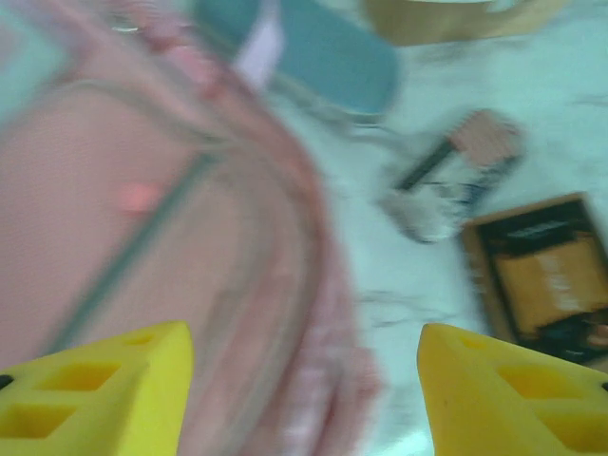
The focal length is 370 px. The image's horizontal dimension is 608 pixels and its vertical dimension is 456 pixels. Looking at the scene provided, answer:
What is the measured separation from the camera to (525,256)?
0.32 m

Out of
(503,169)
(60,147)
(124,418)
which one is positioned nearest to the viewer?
(124,418)

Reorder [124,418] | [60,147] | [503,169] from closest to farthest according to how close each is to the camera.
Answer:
[124,418], [60,147], [503,169]

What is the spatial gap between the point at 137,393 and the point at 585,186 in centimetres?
46.1

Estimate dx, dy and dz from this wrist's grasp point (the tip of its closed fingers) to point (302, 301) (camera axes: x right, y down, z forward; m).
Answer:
(-0.001, 0.026, 0.182)

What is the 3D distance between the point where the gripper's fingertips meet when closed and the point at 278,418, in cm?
19.0

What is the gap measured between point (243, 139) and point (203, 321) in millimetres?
142

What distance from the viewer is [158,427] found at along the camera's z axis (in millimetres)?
75

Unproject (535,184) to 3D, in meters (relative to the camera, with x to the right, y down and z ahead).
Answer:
(0.231, -0.041, 0.367)

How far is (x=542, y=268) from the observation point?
1.069ft

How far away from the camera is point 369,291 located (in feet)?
0.96

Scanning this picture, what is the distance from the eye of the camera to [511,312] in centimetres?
30.9

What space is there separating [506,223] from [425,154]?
0.313 ft

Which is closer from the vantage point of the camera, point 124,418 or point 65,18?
point 124,418

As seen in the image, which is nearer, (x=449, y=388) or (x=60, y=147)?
(x=449, y=388)

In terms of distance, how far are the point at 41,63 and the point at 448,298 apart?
36.1cm

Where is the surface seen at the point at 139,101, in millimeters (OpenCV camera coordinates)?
(-123, -94, 278)

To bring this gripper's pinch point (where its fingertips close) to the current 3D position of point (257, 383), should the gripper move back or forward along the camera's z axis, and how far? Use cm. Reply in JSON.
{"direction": "forward", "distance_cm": 16.1}

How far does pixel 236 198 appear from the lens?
11.10 inches

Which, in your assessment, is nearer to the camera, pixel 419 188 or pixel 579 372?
pixel 579 372

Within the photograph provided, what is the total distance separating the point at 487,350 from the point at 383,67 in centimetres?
27.6

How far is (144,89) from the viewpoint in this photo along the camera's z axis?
0.28 metres

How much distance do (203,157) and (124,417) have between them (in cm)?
24.0

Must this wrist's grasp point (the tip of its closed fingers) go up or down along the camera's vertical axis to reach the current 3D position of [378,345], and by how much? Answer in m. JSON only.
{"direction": "down", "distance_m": 0.062}

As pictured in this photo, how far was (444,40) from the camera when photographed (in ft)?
1.21

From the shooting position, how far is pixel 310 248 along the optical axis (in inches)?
11.34

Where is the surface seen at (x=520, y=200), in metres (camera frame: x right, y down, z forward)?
(0.210, -0.025, 0.356)
